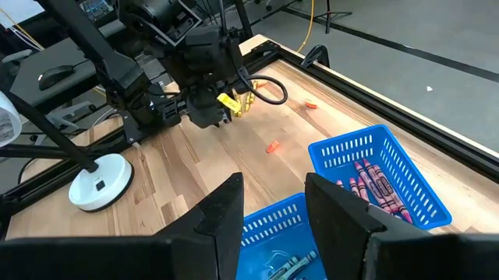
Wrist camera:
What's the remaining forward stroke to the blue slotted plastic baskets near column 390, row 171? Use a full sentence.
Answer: The forward distance from the fingertips along the tool axis to the blue slotted plastic baskets near column 390, row 171 is 22.1 centimeters.
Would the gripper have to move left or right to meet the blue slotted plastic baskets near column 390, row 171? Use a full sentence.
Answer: From the hand's current position, the blue slotted plastic baskets near column 390, row 171 is to the right.
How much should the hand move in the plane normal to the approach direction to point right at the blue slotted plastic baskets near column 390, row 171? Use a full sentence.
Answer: To line the gripper up with the blue slotted plastic baskets near column 390, row 171 in its own frame, it should move 18.0 centimeters to the right and 11.2 centimeters down.
